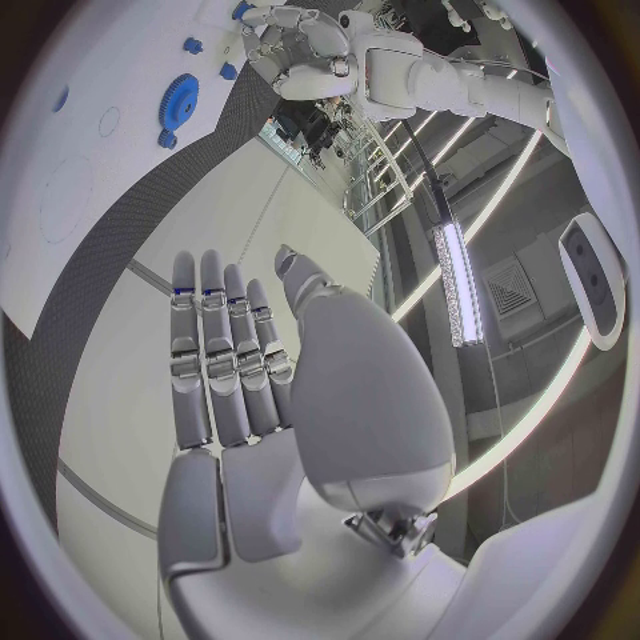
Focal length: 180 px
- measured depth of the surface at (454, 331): 0.51 m
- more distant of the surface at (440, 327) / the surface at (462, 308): the surface at (440, 327)
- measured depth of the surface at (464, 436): 1.73 m
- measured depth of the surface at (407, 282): 2.72 m
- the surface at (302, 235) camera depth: 1.23 m
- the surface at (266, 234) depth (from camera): 1.12 m
